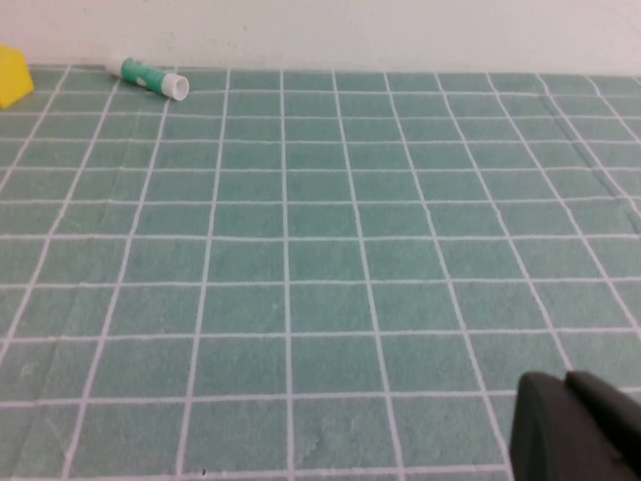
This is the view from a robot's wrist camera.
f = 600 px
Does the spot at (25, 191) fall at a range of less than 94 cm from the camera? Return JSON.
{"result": true}
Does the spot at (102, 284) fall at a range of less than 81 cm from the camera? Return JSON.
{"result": true}
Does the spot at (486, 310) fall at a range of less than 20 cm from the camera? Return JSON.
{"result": false}
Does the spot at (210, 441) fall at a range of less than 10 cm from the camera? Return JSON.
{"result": false}
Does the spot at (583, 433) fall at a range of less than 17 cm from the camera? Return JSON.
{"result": true}
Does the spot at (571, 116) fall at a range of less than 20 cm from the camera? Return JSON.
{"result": false}
